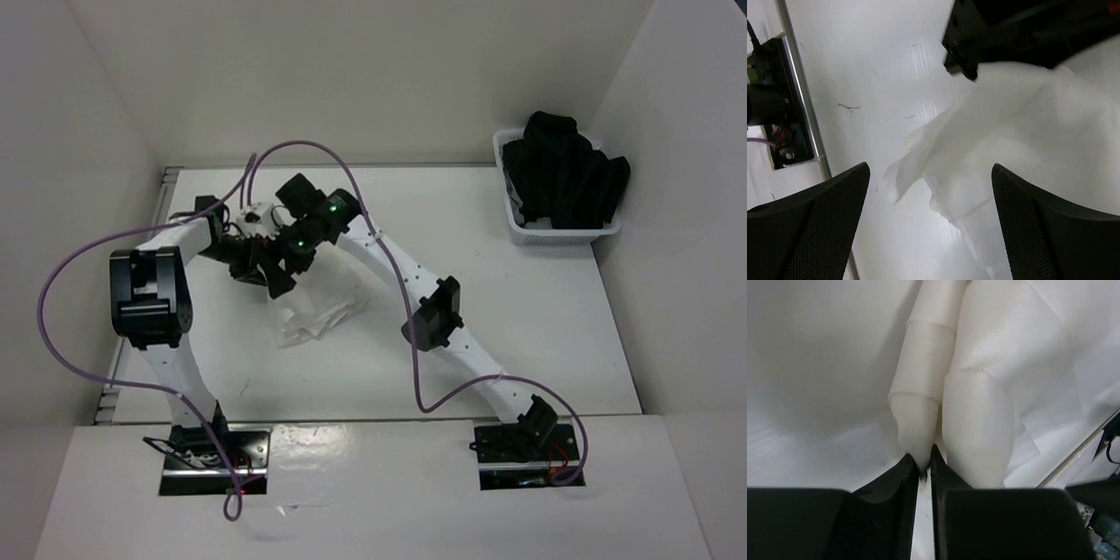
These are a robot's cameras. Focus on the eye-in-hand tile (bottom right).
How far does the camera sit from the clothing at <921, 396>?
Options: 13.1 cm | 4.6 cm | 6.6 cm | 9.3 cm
13.1 cm
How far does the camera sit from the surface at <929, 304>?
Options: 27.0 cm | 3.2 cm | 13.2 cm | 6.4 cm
13.2 cm
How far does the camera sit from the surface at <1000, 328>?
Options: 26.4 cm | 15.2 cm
15.2 cm
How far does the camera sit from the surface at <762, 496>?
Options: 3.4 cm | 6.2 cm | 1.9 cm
3.4 cm
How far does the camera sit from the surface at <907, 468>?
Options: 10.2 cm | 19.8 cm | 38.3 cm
10.2 cm
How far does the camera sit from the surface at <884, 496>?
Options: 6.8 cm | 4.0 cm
6.8 cm
